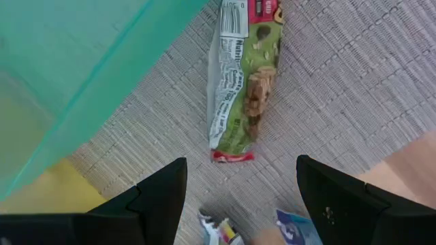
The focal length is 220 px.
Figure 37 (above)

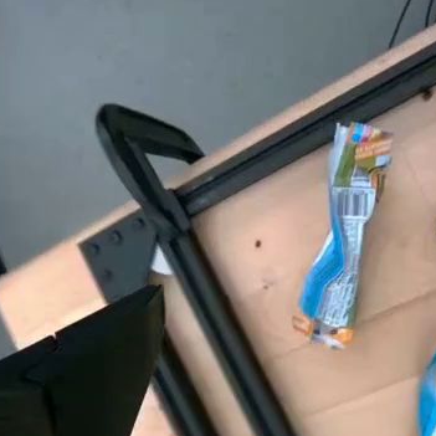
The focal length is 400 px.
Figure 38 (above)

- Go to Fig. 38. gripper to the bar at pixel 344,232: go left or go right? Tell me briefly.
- Right!
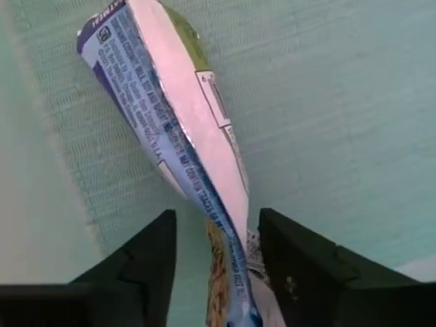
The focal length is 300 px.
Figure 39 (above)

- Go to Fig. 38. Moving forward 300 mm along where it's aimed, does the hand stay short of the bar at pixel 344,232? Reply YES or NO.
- NO
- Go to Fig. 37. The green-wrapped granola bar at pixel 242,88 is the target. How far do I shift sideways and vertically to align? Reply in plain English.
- Needs 2 mm right and 32 mm up to point at the green-wrapped granola bar at pixel 242,88.
